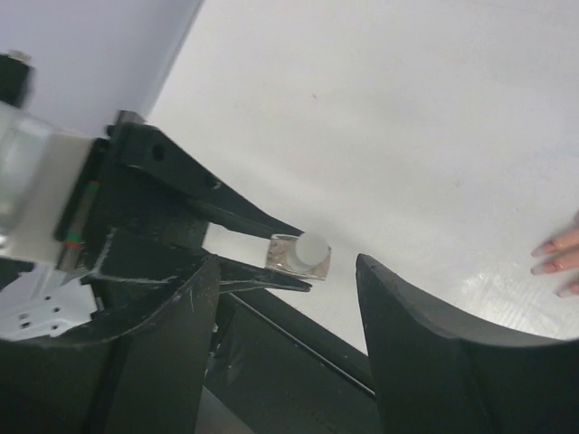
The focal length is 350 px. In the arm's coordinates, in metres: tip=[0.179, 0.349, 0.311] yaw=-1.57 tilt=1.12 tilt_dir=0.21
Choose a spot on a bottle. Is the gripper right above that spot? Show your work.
Bottle: at (298, 254)
Where the gripper would land: (389, 280)
Offset right in the image: about -0.010 m
Offset up in the image: about 0.008 m
Image right, in the arm's axes = (cos(yaw), sin(yaw)) = (cos(-1.57), sin(-1.57)) = (0.001, -1.000)
Image up, in the arm's axes = (-sin(yaw), cos(yaw)) = (1.000, 0.001)
Move = offset right * image right + offset up * image up = -0.010 * (0.001, -1.000) + 0.008 * (1.000, 0.001) = (0.008, 0.010) m
Target = tip + move = (0.179, 0.349) + (0.008, 0.010) = (0.187, 0.359) m
Distance to move = sqrt(0.008^2 + 0.010^2) = 0.013 m
Lined up (within 0.02 m)? 0.013 < 0.02, so yes
